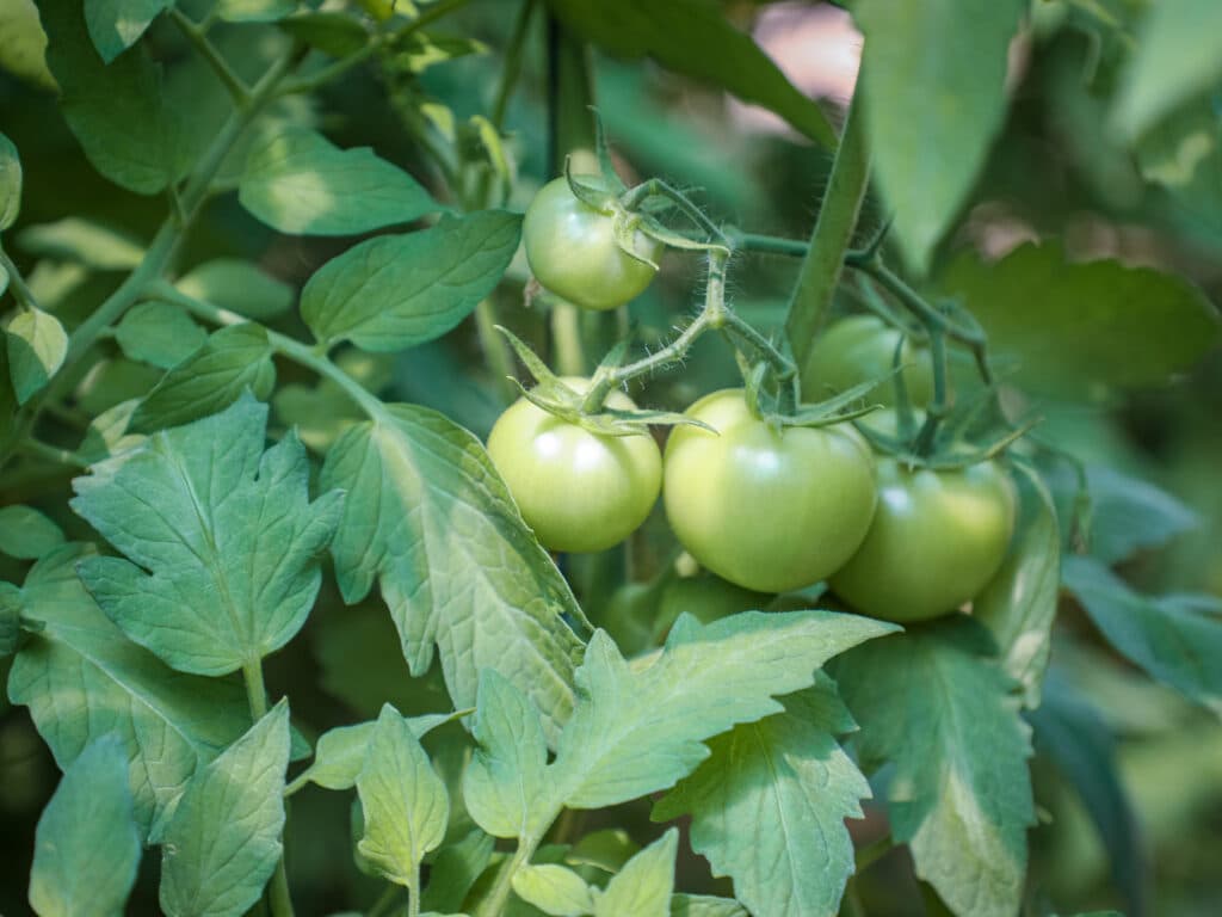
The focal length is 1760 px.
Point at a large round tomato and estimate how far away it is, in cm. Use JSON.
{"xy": [766, 494], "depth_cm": 37.6}
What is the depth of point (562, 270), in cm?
37.3
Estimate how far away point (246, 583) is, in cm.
36.2
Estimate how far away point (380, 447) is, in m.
0.385
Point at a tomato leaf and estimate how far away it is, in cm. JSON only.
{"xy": [450, 559], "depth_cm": 37.3}
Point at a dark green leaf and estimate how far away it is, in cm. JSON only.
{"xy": [209, 541], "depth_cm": 36.4}
